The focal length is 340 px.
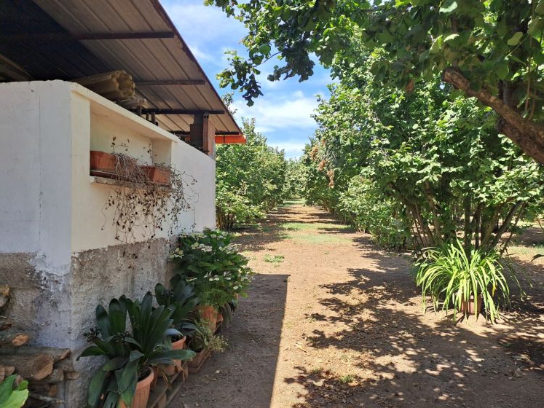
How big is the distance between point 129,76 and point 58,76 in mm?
1719

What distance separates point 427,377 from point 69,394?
340 centimetres

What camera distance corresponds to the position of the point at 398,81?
295 centimetres

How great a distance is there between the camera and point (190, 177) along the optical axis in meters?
4.90

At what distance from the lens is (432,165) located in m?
5.62

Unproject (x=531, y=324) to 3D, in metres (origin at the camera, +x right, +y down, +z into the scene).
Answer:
(3.98, 1.85, 5.17)

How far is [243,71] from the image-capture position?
3.88 m

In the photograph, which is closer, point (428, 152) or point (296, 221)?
point (428, 152)

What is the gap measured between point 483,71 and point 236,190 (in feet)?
44.1

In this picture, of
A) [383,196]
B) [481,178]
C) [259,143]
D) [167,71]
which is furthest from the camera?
[259,143]

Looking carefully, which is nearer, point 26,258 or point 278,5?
point 26,258

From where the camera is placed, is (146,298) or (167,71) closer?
(146,298)

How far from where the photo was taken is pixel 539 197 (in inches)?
213

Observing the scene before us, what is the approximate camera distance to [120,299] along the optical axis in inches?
115

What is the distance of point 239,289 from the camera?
14.3 ft

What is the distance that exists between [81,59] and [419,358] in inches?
210

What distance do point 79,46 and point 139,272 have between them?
8.35 ft

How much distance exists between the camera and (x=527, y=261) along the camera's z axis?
32.8 ft

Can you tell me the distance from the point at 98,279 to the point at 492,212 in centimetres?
638

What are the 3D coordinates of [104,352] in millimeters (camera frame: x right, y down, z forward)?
(-1234, 1092, 2477)

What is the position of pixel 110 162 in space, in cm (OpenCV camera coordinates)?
(-136, -35, 283)

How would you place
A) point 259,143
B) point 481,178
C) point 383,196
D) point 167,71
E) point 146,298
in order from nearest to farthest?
point 146,298, point 167,71, point 481,178, point 383,196, point 259,143

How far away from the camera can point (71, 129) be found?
7.85 feet
